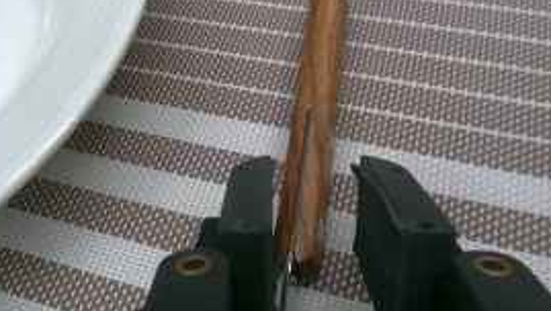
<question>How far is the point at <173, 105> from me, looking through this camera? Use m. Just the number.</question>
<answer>0.141</answer>
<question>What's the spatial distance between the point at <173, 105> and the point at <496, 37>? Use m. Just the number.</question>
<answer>0.105</answer>
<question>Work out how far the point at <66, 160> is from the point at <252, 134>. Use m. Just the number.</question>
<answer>0.057</answer>
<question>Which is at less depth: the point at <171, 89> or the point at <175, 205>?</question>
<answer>point at <175, 205></answer>
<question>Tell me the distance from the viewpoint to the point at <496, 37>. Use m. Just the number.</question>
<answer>0.141</answer>
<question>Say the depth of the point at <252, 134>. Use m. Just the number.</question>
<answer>0.133</answer>
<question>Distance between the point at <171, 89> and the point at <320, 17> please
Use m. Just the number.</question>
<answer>0.052</answer>
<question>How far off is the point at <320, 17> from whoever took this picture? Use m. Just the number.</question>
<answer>0.128</answer>
